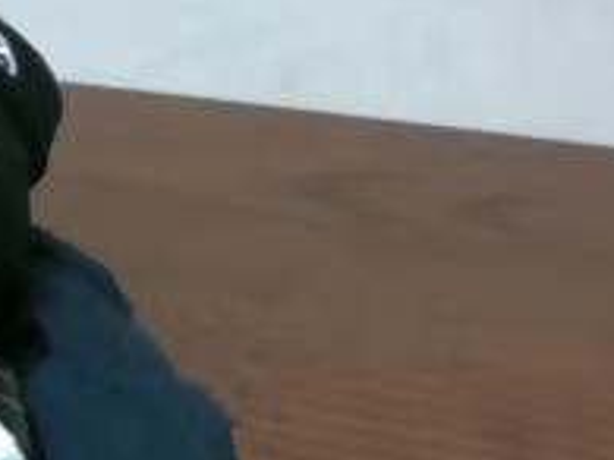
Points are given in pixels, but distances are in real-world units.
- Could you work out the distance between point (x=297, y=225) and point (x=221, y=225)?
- 3.7 cm
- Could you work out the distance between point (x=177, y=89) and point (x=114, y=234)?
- 17.5 cm
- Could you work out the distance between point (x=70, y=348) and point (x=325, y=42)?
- 37.1 cm
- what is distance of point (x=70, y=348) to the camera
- 27.0 cm
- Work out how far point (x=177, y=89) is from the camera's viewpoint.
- 63.0 cm
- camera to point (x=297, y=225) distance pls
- 50.0 cm
